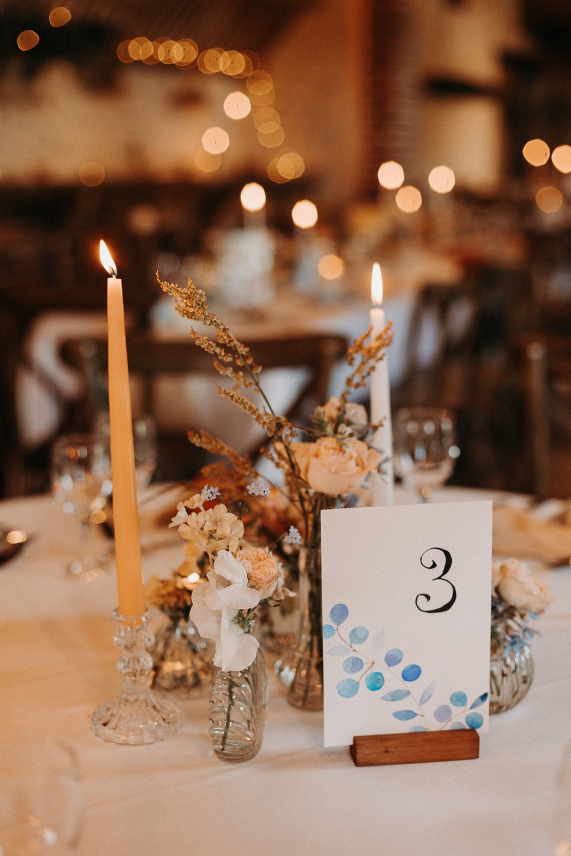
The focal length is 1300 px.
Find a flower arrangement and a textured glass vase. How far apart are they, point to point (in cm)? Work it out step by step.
Flower arrangement: at (288, 446), depth ≈ 97.1 cm
Textured glass vase: at (306, 640), depth ≈ 100.9 cm
Offset across the image ≈ 15.1 cm
Depth offset = 100.9 - 97.1 = 3.8 cm
Distance = √(offset across the image² + depth offset²) = √(15.1² + 3.8²) = 15.6 cm
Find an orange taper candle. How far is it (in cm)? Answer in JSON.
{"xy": [122, 451], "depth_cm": 93.7}
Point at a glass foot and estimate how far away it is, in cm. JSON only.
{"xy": [135, 693], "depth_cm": 99.2}
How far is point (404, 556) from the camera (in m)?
0.928
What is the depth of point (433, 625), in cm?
93.7
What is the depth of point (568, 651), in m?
1.114
